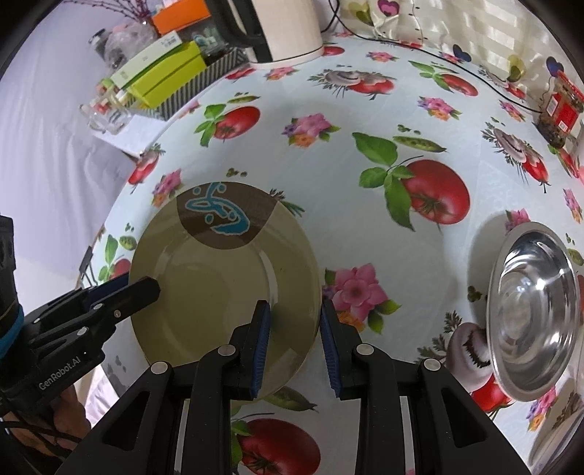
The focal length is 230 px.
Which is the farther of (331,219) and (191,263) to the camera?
(331,219)

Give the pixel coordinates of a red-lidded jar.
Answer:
[558, 106]

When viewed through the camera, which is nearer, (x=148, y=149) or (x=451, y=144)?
(x=451, y=144)

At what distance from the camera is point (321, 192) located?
18.4 cm

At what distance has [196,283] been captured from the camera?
0.149 meters

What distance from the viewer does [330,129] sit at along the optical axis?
20.8 centimetres

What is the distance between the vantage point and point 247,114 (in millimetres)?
251

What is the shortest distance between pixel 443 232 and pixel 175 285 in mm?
210

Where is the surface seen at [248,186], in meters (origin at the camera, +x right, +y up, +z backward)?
(-0.028, 0.040, -0.138)

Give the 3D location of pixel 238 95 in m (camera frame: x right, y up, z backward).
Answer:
(-0.080, 0.235, -0.280)

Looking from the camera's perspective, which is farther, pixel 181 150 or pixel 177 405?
pixel 181 150

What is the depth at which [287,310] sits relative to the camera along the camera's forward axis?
123 millimetres

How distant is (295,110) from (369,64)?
0.174 m

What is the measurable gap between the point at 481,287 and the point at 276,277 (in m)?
0.155

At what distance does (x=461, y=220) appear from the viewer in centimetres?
14.5

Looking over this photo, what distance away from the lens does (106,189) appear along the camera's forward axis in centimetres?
77.0

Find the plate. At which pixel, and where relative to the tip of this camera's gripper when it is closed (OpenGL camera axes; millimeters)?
(219, 285), offset (-50, 12, -16)

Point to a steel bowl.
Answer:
[533,322]

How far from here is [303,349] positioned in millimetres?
113

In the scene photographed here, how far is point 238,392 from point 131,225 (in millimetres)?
270
